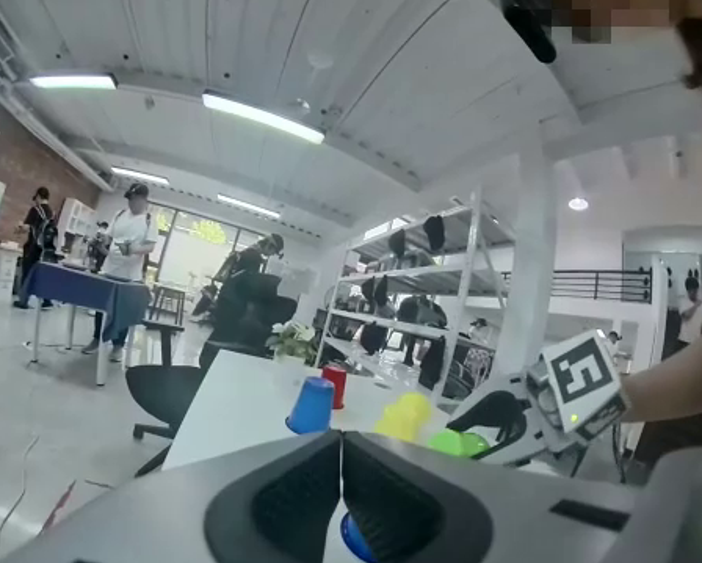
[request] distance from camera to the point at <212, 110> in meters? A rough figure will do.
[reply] 2.3 meters
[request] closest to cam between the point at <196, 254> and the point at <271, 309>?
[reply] the point at <271, 309>
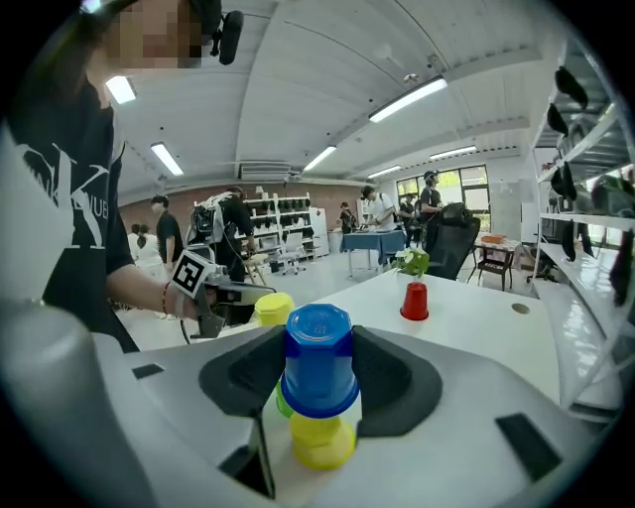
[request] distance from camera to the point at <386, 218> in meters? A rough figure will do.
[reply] 2.3 meters
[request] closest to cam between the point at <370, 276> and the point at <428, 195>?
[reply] the point at <428, 195>
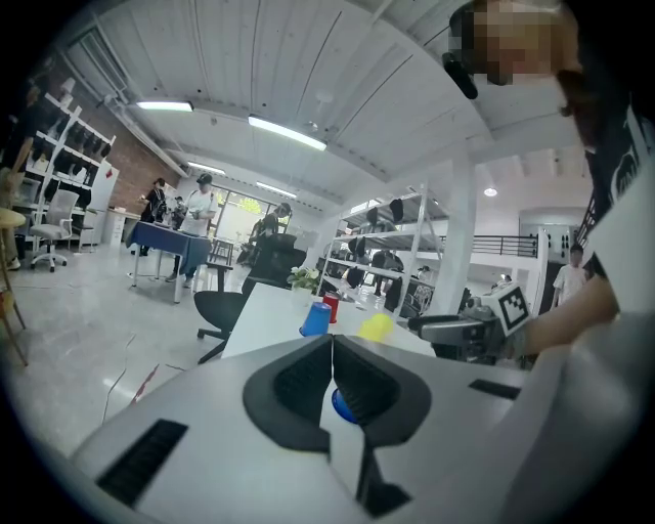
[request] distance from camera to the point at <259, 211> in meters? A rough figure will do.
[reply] 4.8 meters
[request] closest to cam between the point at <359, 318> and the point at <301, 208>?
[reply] the point at <359, 318>
